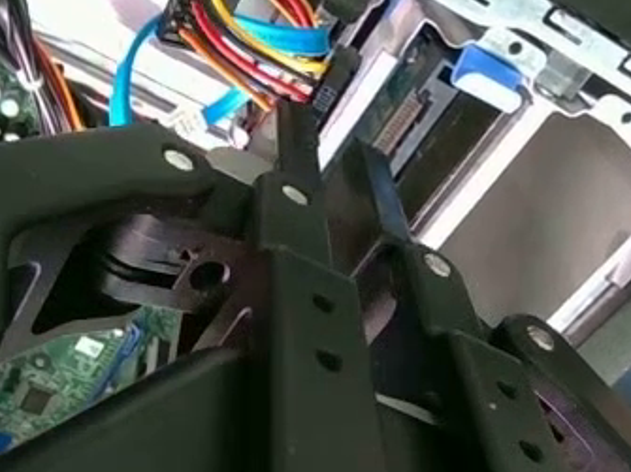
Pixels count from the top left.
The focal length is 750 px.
How far off is pixel column 372, row 437 from whoever took this picture?
=> roughly 76 mm
How far is pixel column 609, row 222 from pixel column 91, row 354?
=> roughly 287 mm
How far into the scene is pixel column 63, row 196, counting from the camera?
=> roughly 89 mm
in the picture how much farther away pixel column 91, row 354 is than pixel column 405, row 454
=> roughly 321 mm
